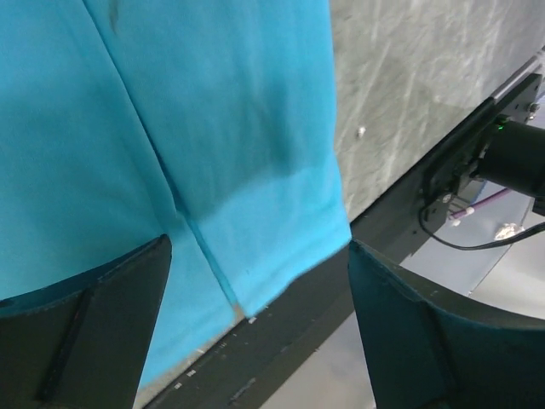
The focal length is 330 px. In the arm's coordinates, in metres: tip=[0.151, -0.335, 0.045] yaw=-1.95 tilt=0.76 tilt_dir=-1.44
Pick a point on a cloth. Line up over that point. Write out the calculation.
Cloth: pixel (174, 118)
Going straight down, the gripper lands at: (220, 216)
Error right in the image: about -0.017 m
Error up in the image: about 0.054 m
Image right, in the arm's axes = (cos(yaw), sin(yaw)) = (cos(-1.95), sin(-1.95)) = (-0.370, -0.929)
Image up, in the arm's axes = (-sin(yaw), cos(yaw)) = (0.929, -0.370)
Move = error right * image right + error up * image up = -0.017 * (-0.370, -0.929) + 0.054 * (0.929, -0.370) = (0.056, -0.004) m
Target = tip + move = (0.151, -0.335) + (0.056, -0.004) = (0.207, -0.339) m
Length of the move = sqrt(0.056^2 + (-0.004)^2) = 0.056 m
Lined up before moving (within 0.02 m)? 0.056 >= 0.02, so no
